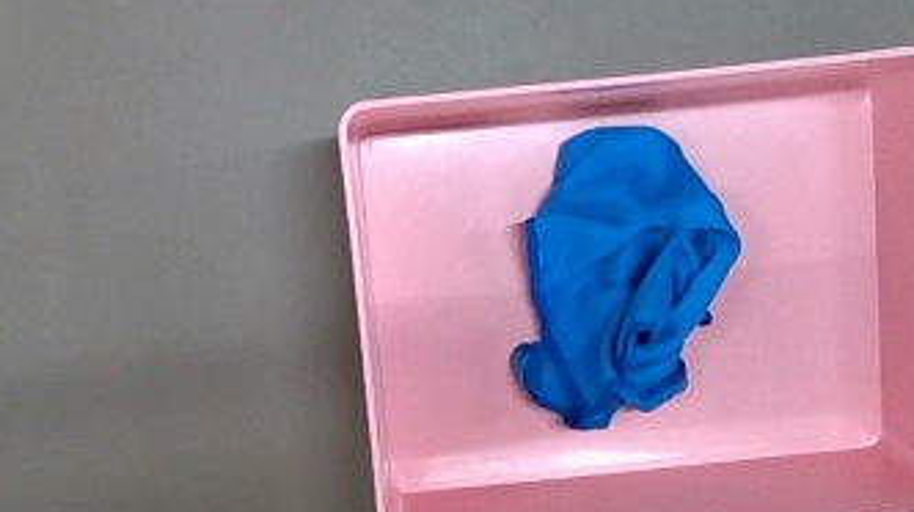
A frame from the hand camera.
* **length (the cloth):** 168 mm
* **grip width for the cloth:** 108 mm
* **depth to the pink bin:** 638 mm
